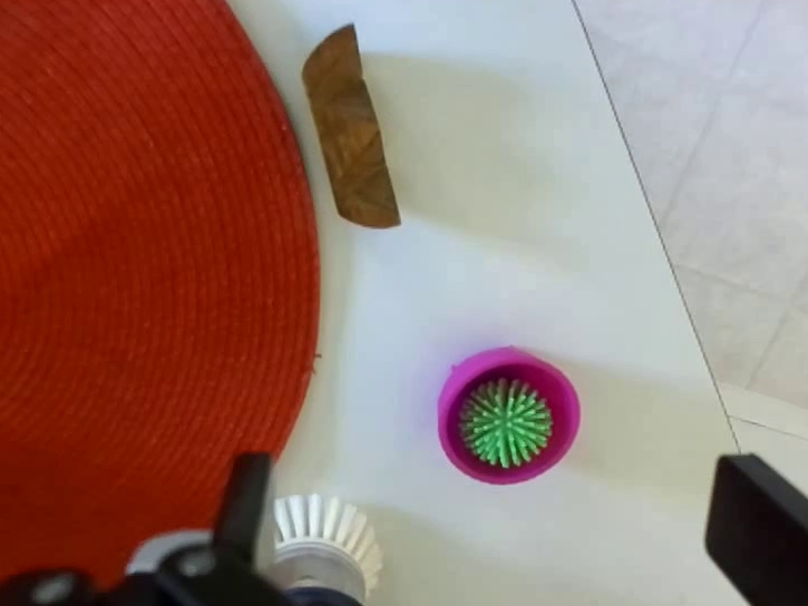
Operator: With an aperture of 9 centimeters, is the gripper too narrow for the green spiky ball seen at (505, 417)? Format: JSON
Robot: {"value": false}
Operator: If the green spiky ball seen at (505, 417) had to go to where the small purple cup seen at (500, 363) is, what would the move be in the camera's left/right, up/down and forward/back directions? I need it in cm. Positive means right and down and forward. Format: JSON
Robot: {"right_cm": -0.4, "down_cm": -2.3, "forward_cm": -0.9}
